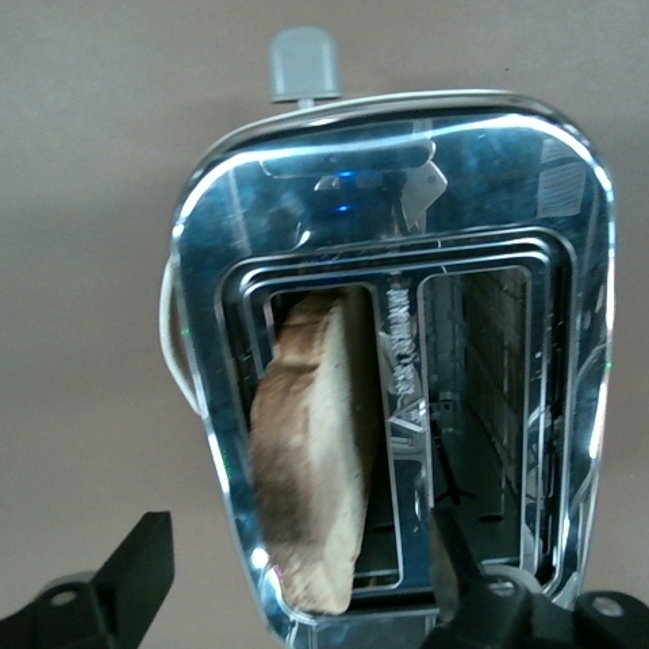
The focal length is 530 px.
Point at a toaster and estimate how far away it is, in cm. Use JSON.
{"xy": [456, 206], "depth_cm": 16.3}
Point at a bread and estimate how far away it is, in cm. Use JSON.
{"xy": [318, 426], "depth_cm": 16.4}
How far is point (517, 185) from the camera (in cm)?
16.1
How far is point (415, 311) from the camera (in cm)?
17.9
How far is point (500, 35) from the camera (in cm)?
30.7
